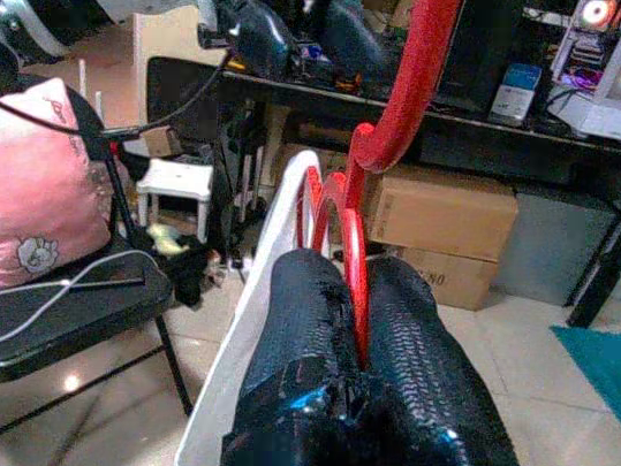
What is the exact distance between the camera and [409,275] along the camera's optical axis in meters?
0.09

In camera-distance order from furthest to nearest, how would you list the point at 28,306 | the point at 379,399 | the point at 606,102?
the point at 606,102, the point at 28,306, the point at 379,399

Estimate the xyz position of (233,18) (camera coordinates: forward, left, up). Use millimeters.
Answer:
(258, 44, 121)

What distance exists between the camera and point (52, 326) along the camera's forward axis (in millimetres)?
846

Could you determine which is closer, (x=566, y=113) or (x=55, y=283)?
(x=55, y=283)

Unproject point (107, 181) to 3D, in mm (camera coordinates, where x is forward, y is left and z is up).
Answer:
(1025, 452, 116)

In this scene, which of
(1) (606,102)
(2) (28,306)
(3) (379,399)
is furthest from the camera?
(1) (606,102)

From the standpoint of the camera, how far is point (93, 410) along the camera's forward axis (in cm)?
110.5

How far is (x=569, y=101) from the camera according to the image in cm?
131.8

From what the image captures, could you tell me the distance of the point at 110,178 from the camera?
1.03 metres

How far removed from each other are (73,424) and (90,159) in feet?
2.00

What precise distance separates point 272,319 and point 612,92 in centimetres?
145.2

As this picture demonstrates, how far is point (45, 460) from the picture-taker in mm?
992

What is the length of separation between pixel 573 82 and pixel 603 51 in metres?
0.12

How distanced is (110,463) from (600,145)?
147.5 centimetres

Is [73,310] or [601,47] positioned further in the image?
[601,47]

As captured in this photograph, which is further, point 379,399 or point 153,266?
point 153,266

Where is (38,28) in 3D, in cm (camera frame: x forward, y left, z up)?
(28.7, 17.1, 12.9)

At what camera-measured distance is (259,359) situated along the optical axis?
6.6 centimetres

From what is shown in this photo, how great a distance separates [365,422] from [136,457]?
114.4 centimetres

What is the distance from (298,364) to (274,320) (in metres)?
0.01

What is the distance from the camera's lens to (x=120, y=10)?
11.47 inches

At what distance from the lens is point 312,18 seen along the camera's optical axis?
286 mm
